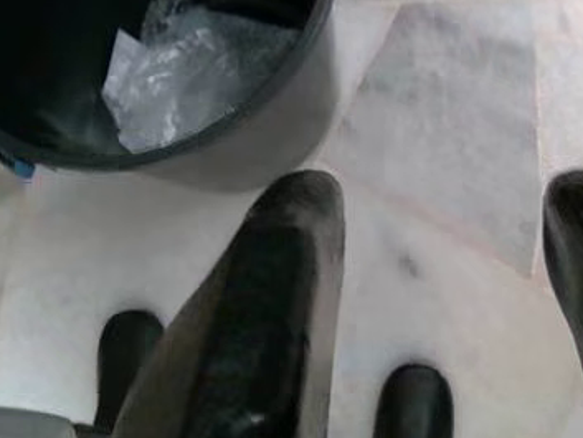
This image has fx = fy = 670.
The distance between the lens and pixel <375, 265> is 65 centimetres.
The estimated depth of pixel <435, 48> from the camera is 66 centimetres.
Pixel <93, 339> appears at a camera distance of 69 centimetres.
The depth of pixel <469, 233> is 64 centimetres.
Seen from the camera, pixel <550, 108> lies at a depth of 63 centimetres.
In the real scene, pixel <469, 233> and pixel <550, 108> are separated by 15 centimetres, point to point.
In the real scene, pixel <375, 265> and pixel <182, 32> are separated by 30 centimetres, point to point.
